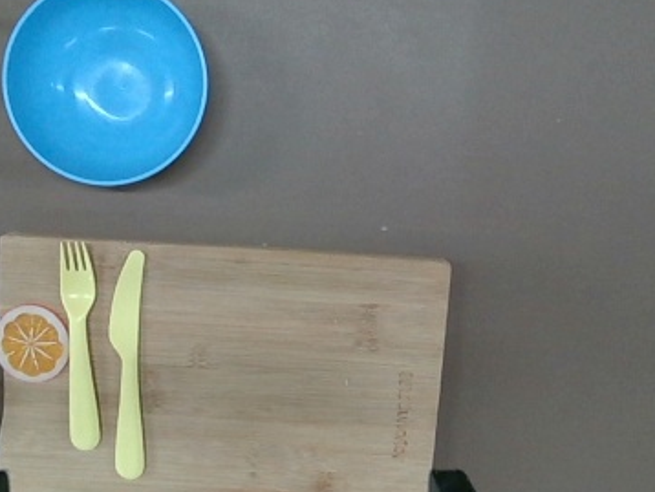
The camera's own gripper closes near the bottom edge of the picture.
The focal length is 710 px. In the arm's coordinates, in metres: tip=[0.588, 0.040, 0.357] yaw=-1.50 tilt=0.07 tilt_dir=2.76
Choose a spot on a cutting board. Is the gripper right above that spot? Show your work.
Cutting board: at (293, 364)
Going straight down, the gripper lands at: (267, 227)
Gap right in the image ≈ 0.018 m
Gap up in the image ≈ -0.101 m
Image right, in the arm's axes = (cos(yaw), sin(yaw)) = (cos(-1.50), sin(-1.50)) = (0.071, -0.997)
Image up, in the arm's axes = (-sin(yaw), cos(yaw)) = (0.997, 0.071)
Move = gap right * image right + gap up * image up = 0.018 * (0.071, -0.997) + (-0.101) * (0.997, 0.071) = (-0.099, -0.025) m
Target = tip + move = (0.588, 0.040) + (-0.099, -0.025) = (0.489, 0.015) m
Distance to move = sqrt((-0.099)^2 + (-0.025)^2) = 0.102 m
Lined up (within 0.02 m)? 0.102 >= 0.02, so no
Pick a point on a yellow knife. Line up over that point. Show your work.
Yellow knife: at (127, 293)
Going straight down, the gripper lands at: (267, 227)
Gap right in the image ≈ -0.103 m
Gap up in the image ≈ -0.044 m
Image right, in the arm's axes = (cos(yaw), sin(yaw)) = (cos(-1.50), sin(-1.50)) = (0.071, -0.997)
Image up, in the arm's axes = (-sin(yaw), cos(yaw)) = (0.997, 0.071)
Move = gap right * image right + gap up * image up = -0.103 * (0.071, -0.997) + (-0.044) * (0.997, 0.071) = (-0.051, 0.100) m
Target = tip + move = (0.588, 0.040) + (-0.051, 0.100) = (0.537, 0.140) m
Distance to move = sqrt((-0.051)^2 + 0.100^2) = 0.112 m
Lined up already (within 0.02 m)? 0.112 >= 0.02, so no
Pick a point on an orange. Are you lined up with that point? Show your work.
Orange: at (30, 339)
Going straight down, the gripper lands at: (267, 227)
Gap right in the image ≈ -0.177 m
Gap up in the image ≈ -0.078 m
Image right, in the arm's axes = (cos(yaw), sin(yaw)) = (cos(-1.50), sin(-1.50)) = (0.071, -0.997)
Image up, in the arm's axes = (-sin(yaw), cos(yaw)) = (0.997, 0.071)
Move = gap right * image right + gap up * image up = -0.177 * (0.071, -0.997) + (-0.078) * (0.997, 0.071) = (-0.090, 0.171) m
Target = tip + move = (0.588, 0.040) + (-0.090, 0.171) = (0.498, 0.211) m
Distance to move = sqrt((-0.090)^2 + 0.171^2) = 0.193 m
Lined up (within 0.02 m)? 0.193 >= 0.02, so no
